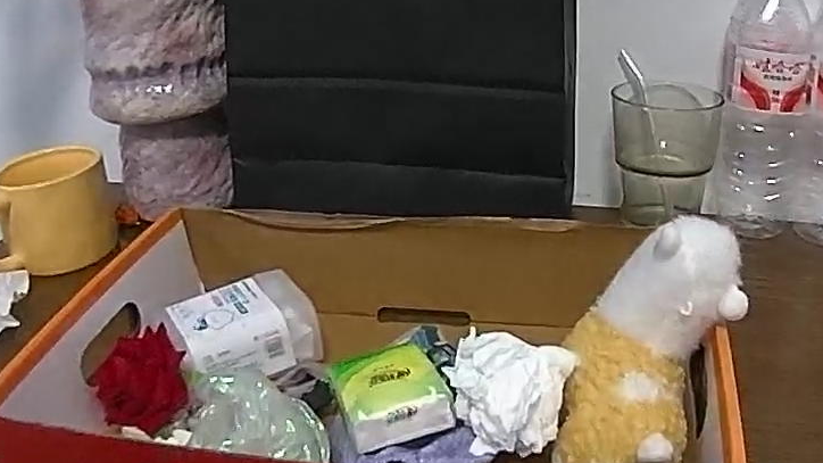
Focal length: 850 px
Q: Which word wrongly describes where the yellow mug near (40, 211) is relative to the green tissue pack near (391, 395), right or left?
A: right
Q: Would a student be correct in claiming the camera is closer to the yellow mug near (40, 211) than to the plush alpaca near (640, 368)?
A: no
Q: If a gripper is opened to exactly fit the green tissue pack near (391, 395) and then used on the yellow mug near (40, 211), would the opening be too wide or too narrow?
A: too narrow
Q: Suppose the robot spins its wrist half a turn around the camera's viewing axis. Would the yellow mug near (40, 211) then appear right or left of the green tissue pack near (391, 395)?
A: right
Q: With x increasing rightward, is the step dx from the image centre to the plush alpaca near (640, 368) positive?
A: yes
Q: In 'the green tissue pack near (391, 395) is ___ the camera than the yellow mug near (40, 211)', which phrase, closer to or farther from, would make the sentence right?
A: closer to
